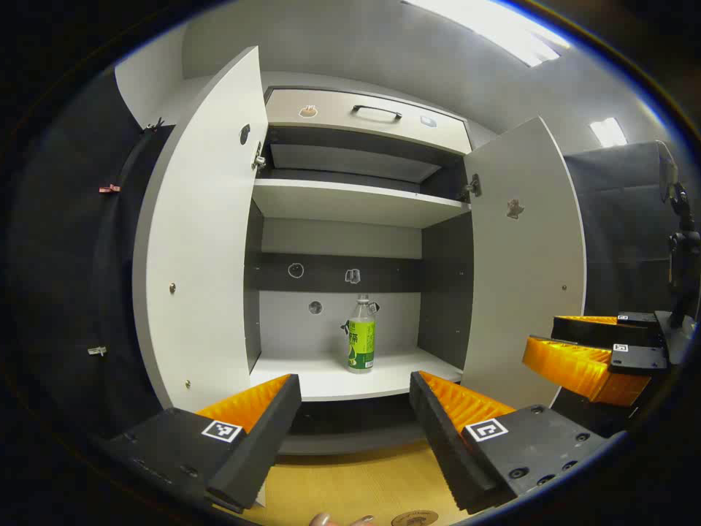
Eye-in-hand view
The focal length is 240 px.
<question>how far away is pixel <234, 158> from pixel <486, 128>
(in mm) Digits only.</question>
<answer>1833</answer>
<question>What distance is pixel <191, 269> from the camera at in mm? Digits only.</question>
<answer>189</answer>
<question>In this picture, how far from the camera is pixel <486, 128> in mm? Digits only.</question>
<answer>1262</answer>
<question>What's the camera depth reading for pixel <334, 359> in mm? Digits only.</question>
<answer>603</answer>
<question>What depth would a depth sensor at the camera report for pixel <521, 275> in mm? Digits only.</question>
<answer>334</answer>
